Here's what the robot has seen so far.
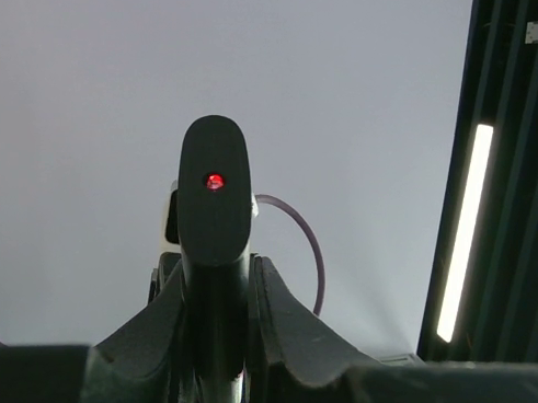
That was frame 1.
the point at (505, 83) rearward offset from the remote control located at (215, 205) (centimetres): 216
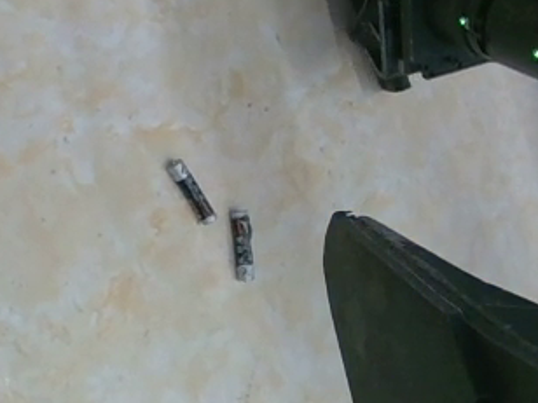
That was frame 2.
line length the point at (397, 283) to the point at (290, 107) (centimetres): 41
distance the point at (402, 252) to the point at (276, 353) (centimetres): 37
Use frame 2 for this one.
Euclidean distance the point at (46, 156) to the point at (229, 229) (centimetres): 13
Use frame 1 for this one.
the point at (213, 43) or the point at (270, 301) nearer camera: point at (270, 301)
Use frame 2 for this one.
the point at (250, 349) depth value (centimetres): 48
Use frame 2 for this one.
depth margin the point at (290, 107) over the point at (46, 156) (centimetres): 15
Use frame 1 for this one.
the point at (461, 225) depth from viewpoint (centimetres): 261
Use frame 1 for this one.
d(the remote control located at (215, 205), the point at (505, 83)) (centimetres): 248
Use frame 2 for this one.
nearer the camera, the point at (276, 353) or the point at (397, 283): point at (397, 283)
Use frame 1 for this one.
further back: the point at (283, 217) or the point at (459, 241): point at (459, 241)
